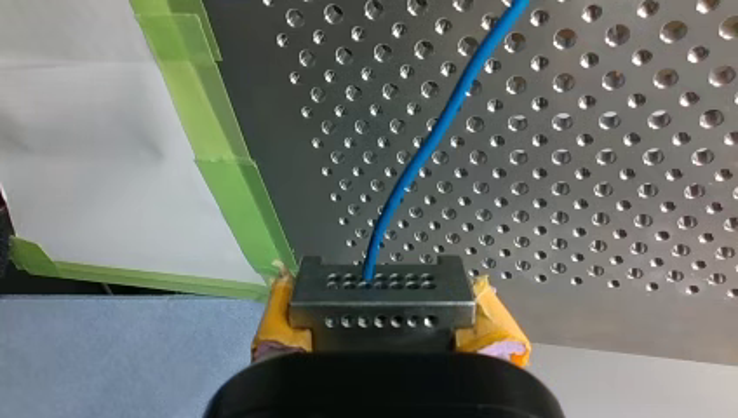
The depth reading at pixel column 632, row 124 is 241 mm.
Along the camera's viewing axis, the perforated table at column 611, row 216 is 279 mm out.
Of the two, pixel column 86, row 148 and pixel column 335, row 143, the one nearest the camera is pixel column 335, row 143.
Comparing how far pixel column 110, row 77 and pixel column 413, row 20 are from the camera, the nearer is pixel column 413, row 20.
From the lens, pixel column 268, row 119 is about 301 mm away.
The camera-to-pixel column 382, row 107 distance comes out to 273 mm.
